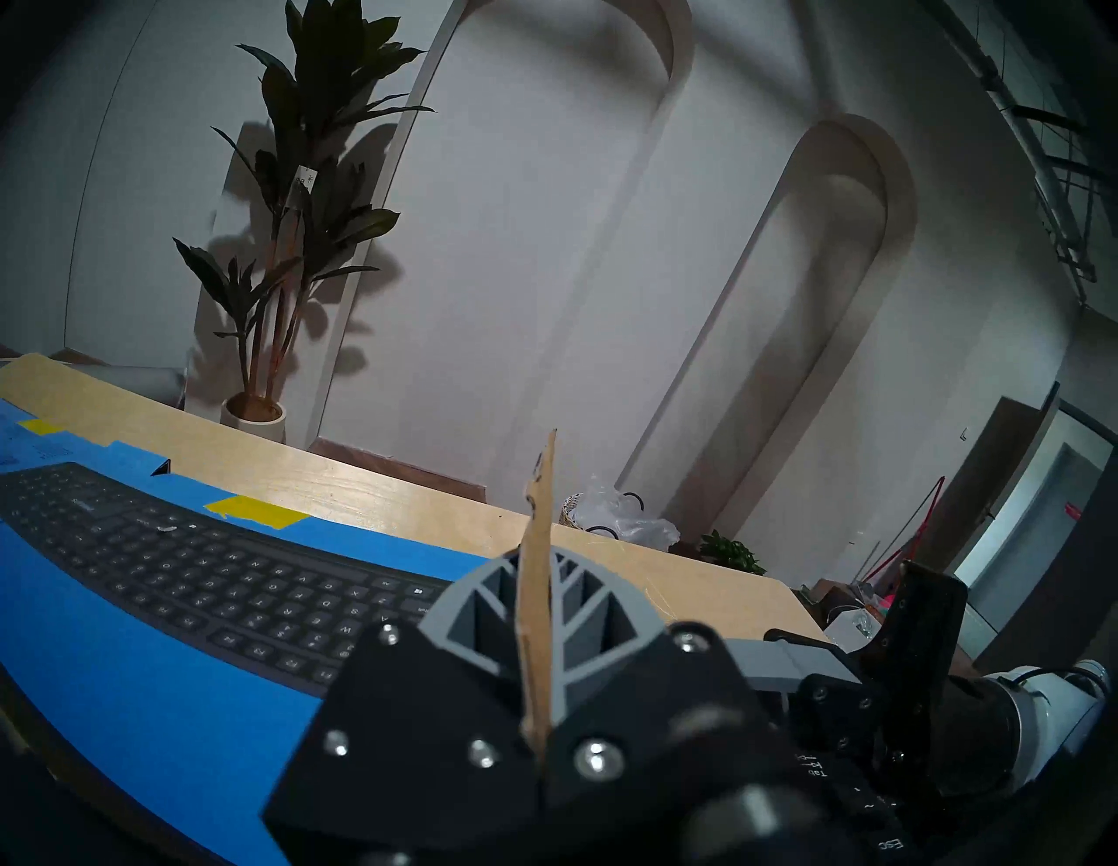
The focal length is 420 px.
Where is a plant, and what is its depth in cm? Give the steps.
Position in the image: (731, 554)
Opposite edges: (701, 540), (765, 571)
Span in pixels = sqrt((765 - 701)^2 + (571 - 540)^2) = 71 px
Real span ≈ 34.3 cm
Distance = focal length * real span / span in pixels = 420 * 34.3 / 71 = 202.9 cm
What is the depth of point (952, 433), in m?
2.511
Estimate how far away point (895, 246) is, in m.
1.734
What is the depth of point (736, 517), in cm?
223.9
